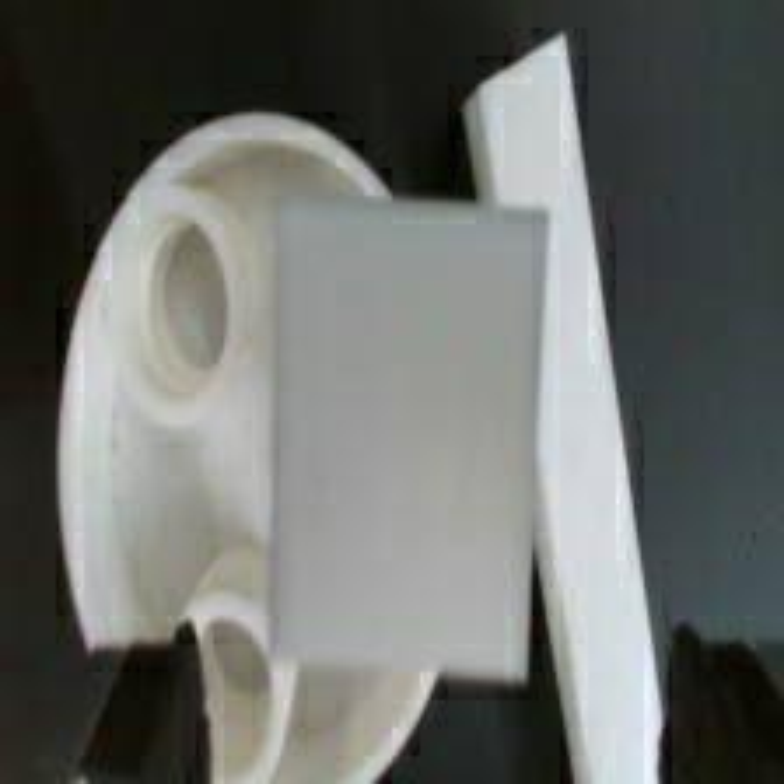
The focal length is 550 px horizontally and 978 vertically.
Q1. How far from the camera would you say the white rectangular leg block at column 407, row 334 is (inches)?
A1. around 2.8 in

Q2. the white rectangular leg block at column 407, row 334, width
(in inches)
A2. around 1.3 in

